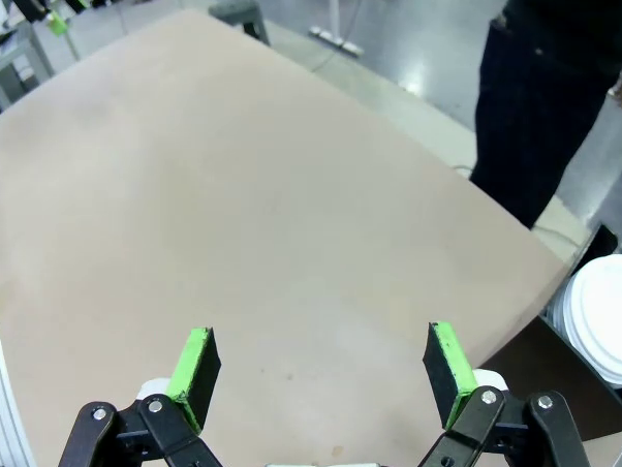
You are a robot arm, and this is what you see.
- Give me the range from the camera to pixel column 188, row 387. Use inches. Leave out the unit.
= 3.9
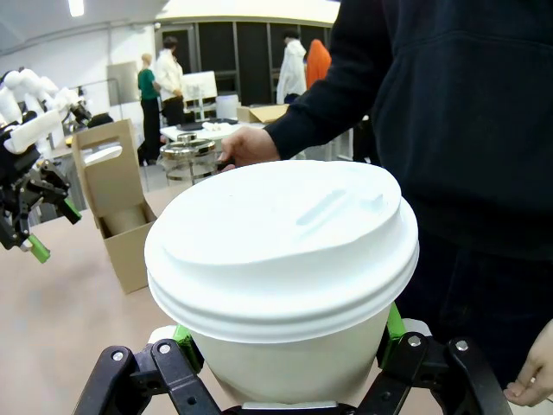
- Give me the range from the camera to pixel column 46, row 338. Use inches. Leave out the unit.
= 12.3
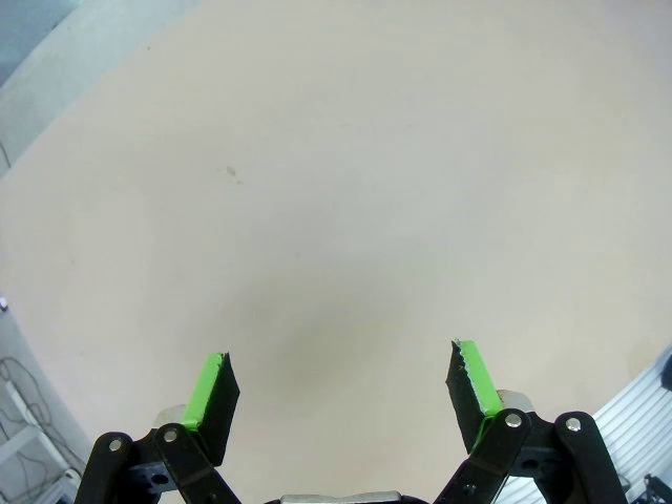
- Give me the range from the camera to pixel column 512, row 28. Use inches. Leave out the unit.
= 12.4
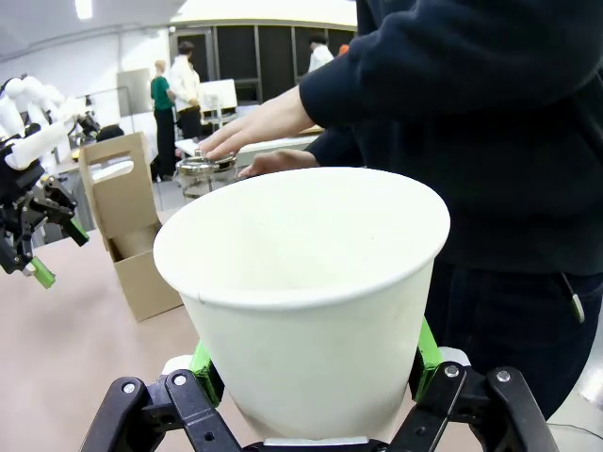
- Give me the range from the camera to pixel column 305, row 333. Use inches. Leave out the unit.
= 2.8
